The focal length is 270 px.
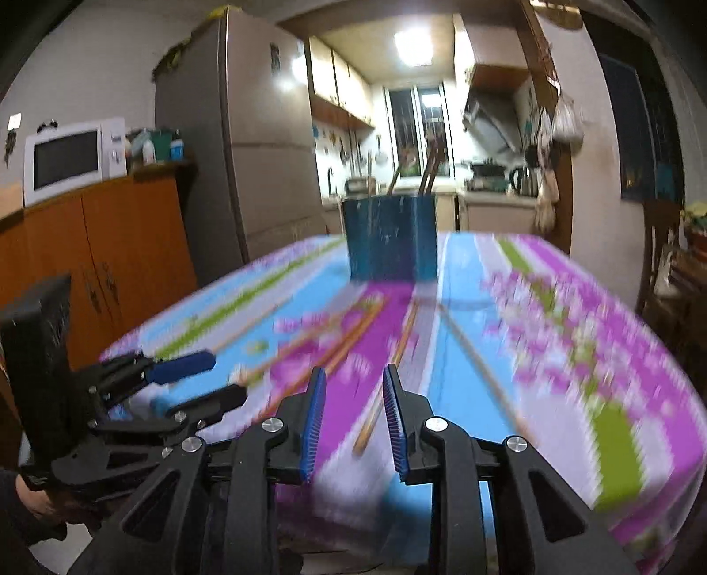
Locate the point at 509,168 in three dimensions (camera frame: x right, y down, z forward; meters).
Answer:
(1.413, -1.195, 1.939)

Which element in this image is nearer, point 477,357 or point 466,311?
point 477,357

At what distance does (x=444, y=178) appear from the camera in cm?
310.7

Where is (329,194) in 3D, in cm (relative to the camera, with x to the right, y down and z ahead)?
(-22.7, -106.5, 257.8)

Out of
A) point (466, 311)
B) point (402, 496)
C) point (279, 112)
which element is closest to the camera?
point (402, 496)

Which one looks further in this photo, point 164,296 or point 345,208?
point 164,296

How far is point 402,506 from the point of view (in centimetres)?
11.5

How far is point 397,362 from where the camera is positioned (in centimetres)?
24.1

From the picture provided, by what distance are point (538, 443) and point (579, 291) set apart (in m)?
0.300

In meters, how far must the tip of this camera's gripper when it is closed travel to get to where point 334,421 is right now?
0.075

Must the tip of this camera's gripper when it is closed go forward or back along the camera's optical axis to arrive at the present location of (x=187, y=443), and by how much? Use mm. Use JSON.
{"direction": "back", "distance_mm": 65}

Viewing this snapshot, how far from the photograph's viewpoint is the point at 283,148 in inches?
39.28

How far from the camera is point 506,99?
57.73 inches

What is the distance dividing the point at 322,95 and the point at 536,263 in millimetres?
2032

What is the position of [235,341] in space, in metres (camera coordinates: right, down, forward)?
(-0.144, 0.049, 0.312)

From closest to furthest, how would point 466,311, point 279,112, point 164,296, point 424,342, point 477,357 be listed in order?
point 477,357 < point 424,342 < point 466,311 < point 164,296 < point 279,112

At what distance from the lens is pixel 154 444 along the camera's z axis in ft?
0.301

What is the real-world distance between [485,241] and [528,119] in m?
1.584

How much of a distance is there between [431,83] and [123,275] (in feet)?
12.266

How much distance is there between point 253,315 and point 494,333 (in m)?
0.315

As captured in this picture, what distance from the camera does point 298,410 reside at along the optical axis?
0.291 feet

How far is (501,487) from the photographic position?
2.16 inches

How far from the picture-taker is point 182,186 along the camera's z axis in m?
0.946

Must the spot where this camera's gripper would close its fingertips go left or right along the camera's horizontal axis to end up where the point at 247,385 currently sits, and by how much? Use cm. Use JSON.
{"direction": "left", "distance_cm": 9.8}

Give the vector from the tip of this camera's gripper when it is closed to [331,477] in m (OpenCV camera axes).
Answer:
(-0.014, 0.068, 0.009)

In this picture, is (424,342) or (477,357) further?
(424,342)

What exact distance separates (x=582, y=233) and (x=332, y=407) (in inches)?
59.30
